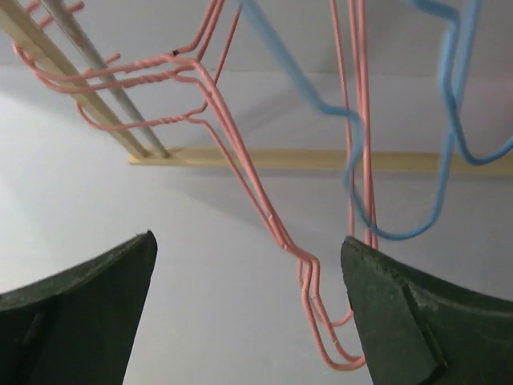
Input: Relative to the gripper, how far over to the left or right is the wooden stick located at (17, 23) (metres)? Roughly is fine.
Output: left: 0.13
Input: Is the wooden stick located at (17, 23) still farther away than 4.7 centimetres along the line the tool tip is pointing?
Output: yes
